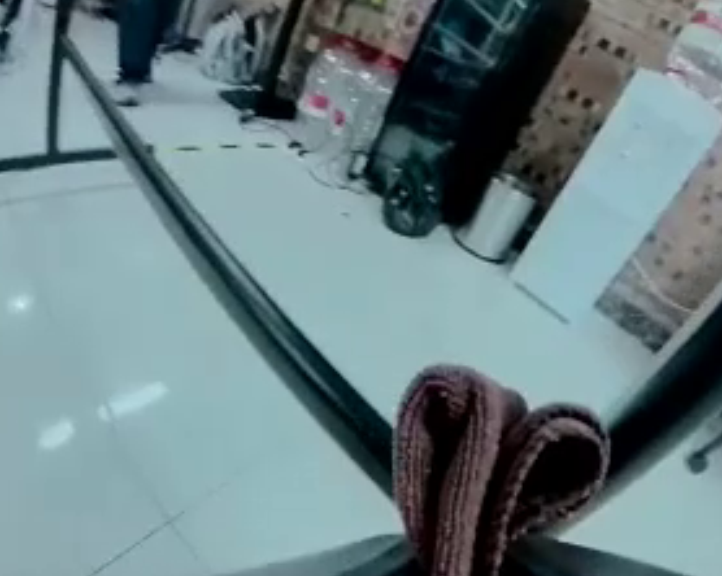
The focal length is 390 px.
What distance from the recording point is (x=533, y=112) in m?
1.35

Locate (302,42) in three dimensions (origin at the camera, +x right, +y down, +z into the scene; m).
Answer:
(-0.307, -1.148, 1.792)

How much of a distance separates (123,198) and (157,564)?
2.755ft

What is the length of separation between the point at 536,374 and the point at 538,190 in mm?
857

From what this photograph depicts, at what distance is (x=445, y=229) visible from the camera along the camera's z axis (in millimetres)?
1357

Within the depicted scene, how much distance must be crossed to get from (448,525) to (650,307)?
1434mm

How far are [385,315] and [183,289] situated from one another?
1.296 feet

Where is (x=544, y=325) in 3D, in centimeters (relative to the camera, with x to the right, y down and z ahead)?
(50.3, 9.7, 101.3)

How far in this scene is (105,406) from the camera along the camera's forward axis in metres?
0.49

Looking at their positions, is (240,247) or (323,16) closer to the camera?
(240,247)

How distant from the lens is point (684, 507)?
564 millimetres

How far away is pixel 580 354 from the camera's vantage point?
949 millimetres

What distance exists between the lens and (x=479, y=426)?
0.09 m

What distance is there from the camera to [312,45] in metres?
1.75

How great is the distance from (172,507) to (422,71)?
4.360 feet

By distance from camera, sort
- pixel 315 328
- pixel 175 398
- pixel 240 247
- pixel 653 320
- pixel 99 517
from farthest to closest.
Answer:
1. pixel 653 320
2. pixel 240 247
3. pixel 315 328
4. pixel 175 398
5. pixel 99 517

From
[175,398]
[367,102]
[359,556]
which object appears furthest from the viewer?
[367,102]

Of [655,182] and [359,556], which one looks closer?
[359,556]

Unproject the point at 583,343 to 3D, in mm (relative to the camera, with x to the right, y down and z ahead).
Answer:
(625, 148, 997)

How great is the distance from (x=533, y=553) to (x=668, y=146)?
116.0cm

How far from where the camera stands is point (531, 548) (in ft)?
0.25

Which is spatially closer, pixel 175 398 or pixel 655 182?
pixel 175 398

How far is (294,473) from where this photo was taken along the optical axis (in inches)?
18.95
